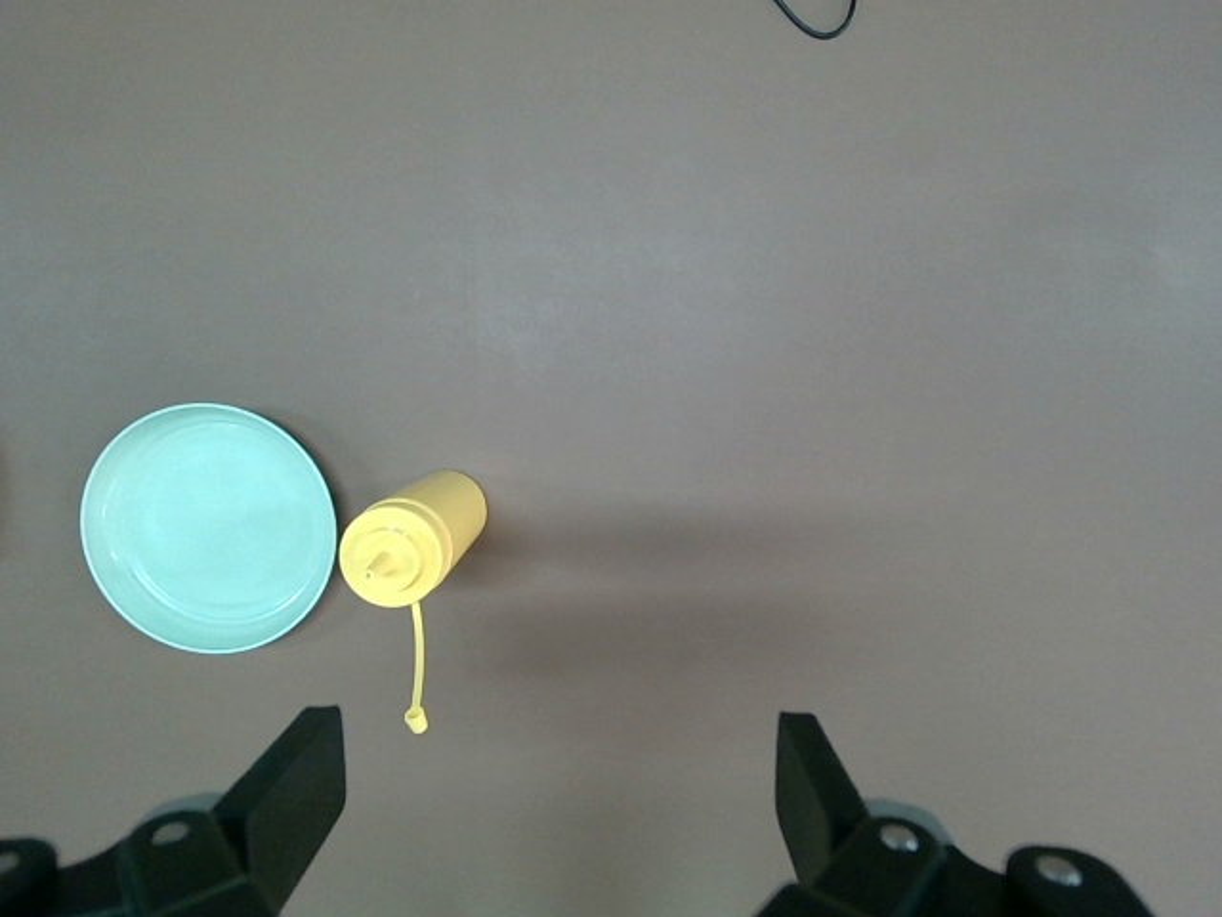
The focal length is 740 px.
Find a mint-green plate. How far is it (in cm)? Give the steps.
Position in the image: (205, 507)
Endpoints: (81, 528), (335, 528)
Size in pixels = 335 − 81 = 254 px
True size ≈ 19.8 cm
Depth = focal length × true size / size in pixels = 740 × 19.8 / 254 = 57.7 cm
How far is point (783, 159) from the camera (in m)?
0.571
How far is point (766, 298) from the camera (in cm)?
58.2
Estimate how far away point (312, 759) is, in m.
0.135
